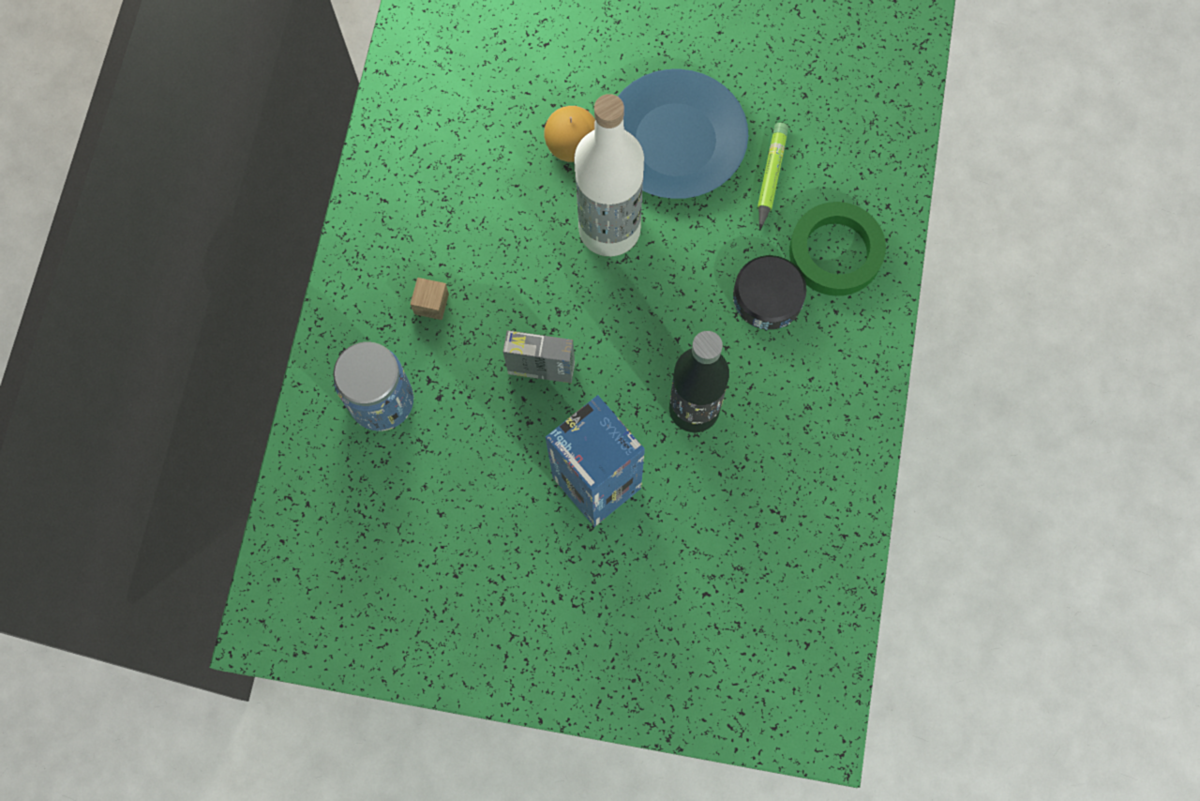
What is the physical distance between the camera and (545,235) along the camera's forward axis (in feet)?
5.486

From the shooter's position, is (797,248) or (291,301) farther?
(291,301)

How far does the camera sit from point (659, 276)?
165.6cm

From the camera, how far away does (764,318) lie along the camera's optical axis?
1603 mm

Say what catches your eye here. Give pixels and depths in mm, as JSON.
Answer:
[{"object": "marker", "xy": [772, 172], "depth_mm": 1675}, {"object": "can", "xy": [769, 292], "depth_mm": 1611}]

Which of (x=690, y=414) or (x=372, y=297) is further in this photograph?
(x=372, y=297)

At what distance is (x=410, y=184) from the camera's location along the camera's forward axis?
66.67 inches

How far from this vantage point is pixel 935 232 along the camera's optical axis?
2520mm

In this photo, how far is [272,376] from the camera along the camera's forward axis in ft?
6.933

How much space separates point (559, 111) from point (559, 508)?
19.06 inches

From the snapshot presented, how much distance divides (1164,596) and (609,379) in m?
1.238

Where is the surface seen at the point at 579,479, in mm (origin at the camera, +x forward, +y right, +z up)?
(1407, -21, -82)

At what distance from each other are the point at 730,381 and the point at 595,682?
385 mm

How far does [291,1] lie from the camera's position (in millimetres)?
1905

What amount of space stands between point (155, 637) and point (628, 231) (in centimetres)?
82.5

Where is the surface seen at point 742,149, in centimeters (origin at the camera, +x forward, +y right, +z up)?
(168.0, 17.5, 30.9)

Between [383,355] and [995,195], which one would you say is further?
[995,195]

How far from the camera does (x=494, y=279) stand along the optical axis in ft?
5.435
